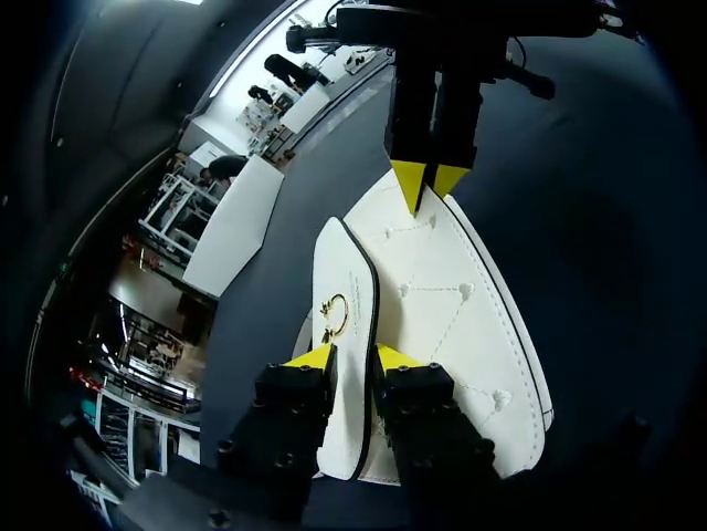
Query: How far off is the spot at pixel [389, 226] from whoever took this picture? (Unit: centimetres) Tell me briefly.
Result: Looks like 15.7 cm.
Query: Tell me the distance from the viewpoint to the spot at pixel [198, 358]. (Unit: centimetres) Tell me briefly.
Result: 327.4 cm from the camera.
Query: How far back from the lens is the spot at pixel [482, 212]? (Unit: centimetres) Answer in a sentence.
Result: The spot at pixel [482, 212] sits about 16.8 cm away.
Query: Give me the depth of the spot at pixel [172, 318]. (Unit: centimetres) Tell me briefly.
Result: About 317.3 cm from the camera.
